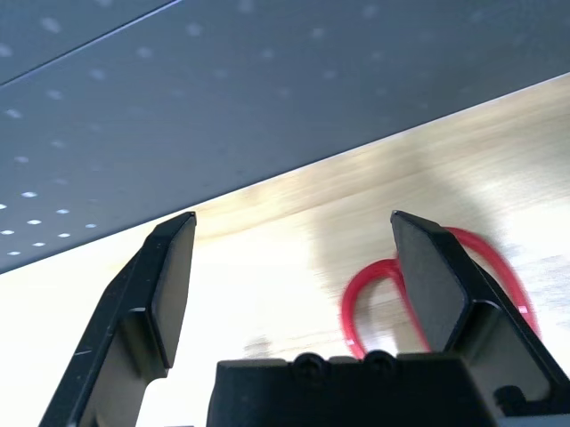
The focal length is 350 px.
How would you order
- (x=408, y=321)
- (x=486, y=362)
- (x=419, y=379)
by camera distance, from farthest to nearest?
(x=408, y=321)
(x=486, y=362)
(x=419, y=379)

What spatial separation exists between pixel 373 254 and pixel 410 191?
0.044 m

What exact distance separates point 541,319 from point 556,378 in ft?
0.400

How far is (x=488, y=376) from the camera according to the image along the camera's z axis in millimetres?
83

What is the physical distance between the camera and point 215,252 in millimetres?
236

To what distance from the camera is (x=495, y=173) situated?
19.5 centimetres

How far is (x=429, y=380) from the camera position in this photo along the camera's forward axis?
0.197 ft

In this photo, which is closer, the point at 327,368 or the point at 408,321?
the point at 327,368

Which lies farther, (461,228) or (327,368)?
(461,228)

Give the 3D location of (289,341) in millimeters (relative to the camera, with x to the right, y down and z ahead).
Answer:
(3, 71, 197)

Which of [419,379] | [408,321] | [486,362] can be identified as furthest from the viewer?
[408,321]

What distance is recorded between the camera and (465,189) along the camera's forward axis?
0.197 meters

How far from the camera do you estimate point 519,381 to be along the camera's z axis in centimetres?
7.2

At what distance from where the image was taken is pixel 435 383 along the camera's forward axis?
0.060 meters

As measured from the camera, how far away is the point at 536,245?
0.175 metres

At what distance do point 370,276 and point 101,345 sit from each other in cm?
14.8

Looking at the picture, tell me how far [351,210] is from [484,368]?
0.137m

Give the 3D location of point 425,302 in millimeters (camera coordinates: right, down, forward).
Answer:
(42, 26, 105)

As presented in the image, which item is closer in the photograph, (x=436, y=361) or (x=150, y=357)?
(x=436, y=361)

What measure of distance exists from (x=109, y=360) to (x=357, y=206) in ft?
0.552

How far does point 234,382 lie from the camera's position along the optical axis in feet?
0.199

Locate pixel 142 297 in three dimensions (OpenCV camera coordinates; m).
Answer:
(-0.033, 0.019, 0.082)

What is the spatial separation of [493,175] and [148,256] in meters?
0.185
